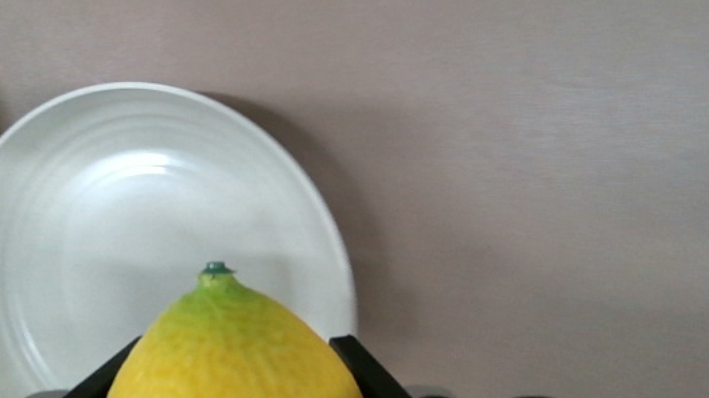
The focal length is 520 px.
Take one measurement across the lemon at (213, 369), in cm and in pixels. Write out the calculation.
Physical size ~ 5.0 cm
Edge pixels: (120, 369), (347, 369)
Size in pixels = 347 - 120 = 227 px
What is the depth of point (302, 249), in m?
0.224
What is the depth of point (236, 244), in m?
0.235
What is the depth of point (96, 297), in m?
0.255
